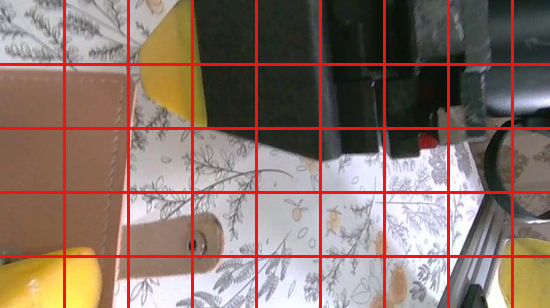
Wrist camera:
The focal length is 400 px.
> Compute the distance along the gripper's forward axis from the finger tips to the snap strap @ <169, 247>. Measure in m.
0.044 m.
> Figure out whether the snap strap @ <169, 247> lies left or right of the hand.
Left.
